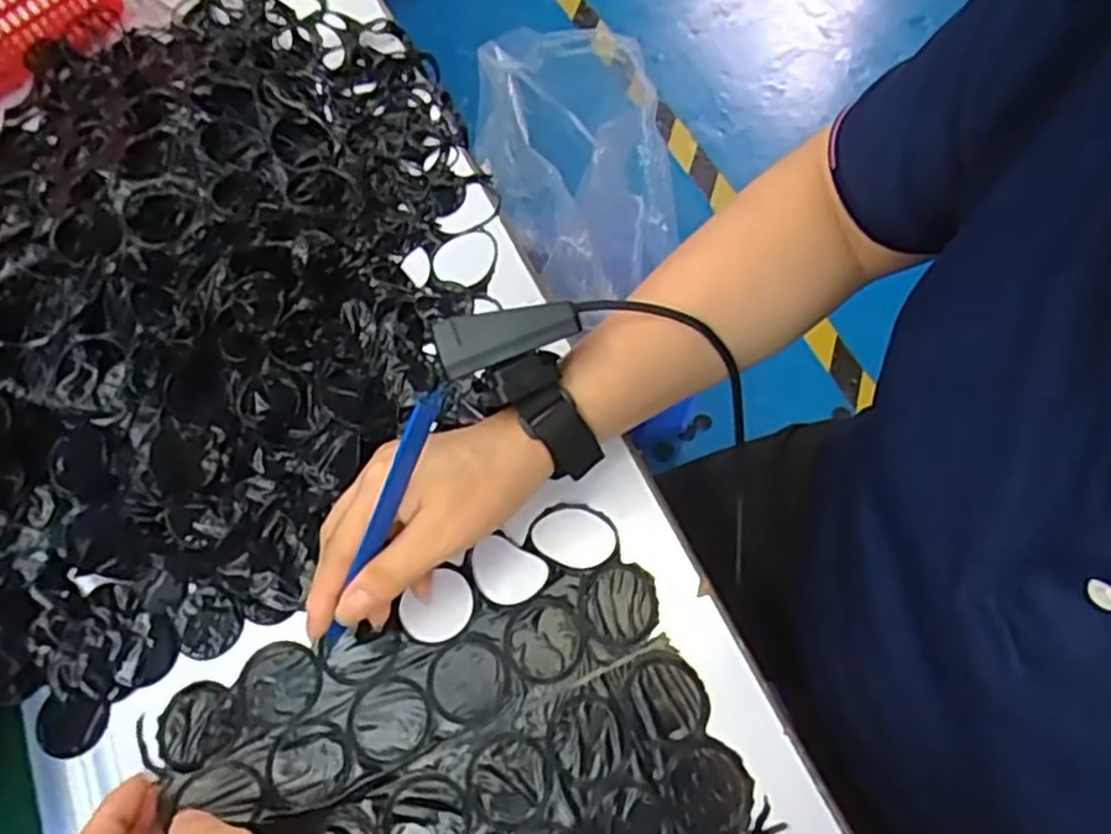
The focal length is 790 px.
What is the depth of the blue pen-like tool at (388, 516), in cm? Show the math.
Edges: (435, 389), (328, 650)
True size across the line of sight ≈ 13.0 cm
Size in the image = √((435 - 328)² + (650 - 389)²) = 282 px
Distance = focal length · true size / size in the image = 790 · 13.0 / 282 = 36.4 cm
